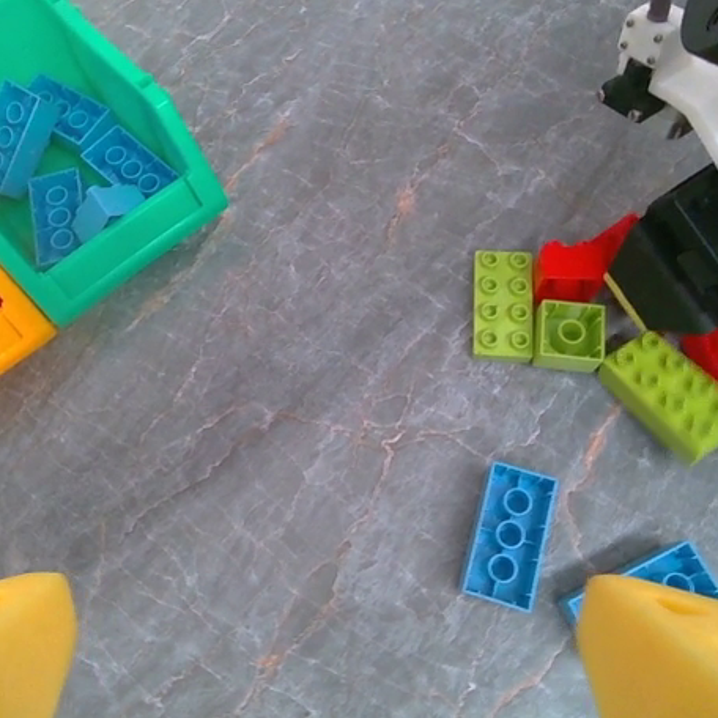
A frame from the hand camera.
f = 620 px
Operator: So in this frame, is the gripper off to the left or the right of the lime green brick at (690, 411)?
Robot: left
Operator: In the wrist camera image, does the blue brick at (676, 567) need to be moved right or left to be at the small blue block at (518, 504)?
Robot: left
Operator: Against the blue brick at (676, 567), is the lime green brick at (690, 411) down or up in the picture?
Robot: up
